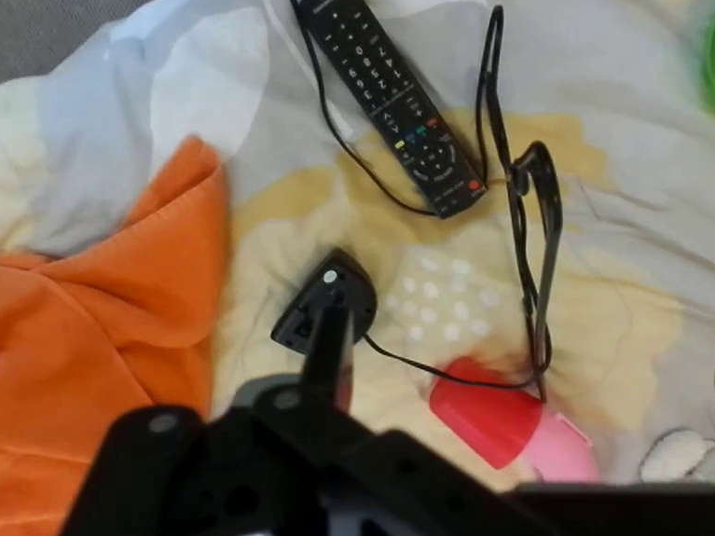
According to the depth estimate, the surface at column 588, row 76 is 53 centimetres from the camera.
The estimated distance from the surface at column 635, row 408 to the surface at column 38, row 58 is 116 centimetres.
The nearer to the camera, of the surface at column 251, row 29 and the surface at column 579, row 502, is the surface at column 579, row 502.
